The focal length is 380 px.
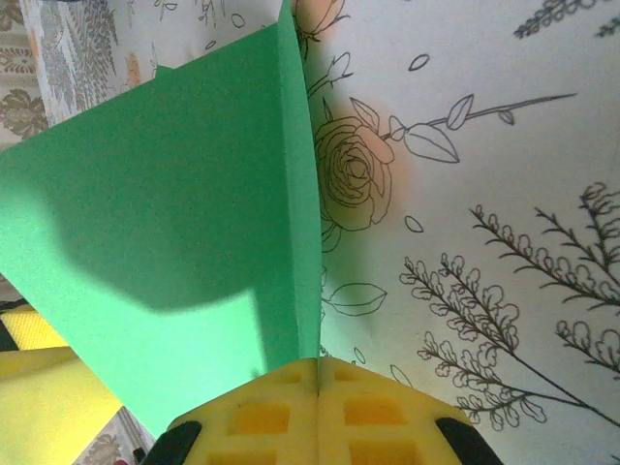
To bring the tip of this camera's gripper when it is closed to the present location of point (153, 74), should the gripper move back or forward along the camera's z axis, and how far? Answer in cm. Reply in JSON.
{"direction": "forward", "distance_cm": 7.2}

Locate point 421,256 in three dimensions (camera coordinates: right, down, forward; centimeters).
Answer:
(2.2, 0.5, 7.6)

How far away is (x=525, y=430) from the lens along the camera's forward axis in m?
0.07

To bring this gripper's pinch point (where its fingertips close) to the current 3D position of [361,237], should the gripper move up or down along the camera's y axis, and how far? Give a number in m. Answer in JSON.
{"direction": "up", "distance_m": 0.034}

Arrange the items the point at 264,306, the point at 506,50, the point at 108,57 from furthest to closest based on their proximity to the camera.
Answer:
the point at 108,57, the point at 264,306, the point at 506,50

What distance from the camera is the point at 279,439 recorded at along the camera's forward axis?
5.8 cm

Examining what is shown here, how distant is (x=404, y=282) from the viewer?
0.264 ft

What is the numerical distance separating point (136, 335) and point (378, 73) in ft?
0.29

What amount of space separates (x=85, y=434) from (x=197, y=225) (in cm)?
6.8

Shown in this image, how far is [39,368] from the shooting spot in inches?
3.90

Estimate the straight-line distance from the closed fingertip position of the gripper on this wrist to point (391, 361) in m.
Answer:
0.02

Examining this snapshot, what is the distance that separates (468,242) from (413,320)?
0.075ft

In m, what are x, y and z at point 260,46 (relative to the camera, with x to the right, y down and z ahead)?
(-0.013, -0.045, 0.090)

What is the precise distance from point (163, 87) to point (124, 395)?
0.09 metres

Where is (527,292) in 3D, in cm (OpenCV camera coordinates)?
(3.5, 1.0, 6.1)

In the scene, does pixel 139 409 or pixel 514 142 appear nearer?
pixel 514 142

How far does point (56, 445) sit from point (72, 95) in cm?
31.6

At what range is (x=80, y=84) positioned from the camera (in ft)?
0.94

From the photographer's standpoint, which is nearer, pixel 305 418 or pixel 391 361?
pixel 305 418

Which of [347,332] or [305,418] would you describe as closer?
[305,418]

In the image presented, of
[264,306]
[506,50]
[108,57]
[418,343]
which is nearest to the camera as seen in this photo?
[506,50]

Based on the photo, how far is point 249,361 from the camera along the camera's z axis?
0.362 feet

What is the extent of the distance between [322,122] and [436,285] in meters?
0.04

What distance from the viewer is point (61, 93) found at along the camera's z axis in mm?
363

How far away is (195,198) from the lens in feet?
0.30

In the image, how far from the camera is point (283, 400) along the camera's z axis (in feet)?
0.23

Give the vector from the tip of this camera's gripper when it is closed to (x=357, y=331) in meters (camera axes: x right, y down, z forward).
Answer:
(0.010, -0.010, 0.003)
